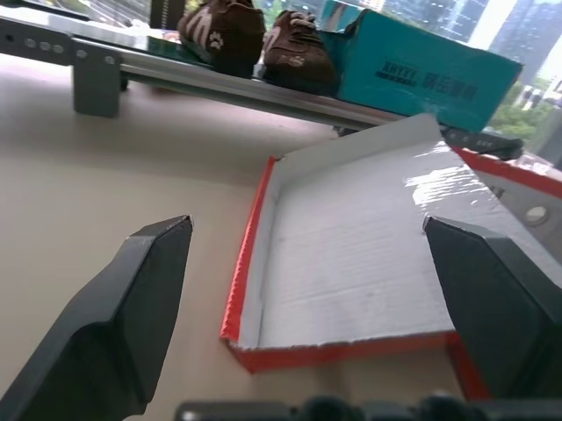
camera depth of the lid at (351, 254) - 20.3 cm
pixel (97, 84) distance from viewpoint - 32.1 cm
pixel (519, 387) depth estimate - 6.6 cm
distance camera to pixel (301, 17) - 40.5 cm
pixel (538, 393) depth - 6.2 cm
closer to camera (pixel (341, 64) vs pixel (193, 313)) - pixel (193, 313)
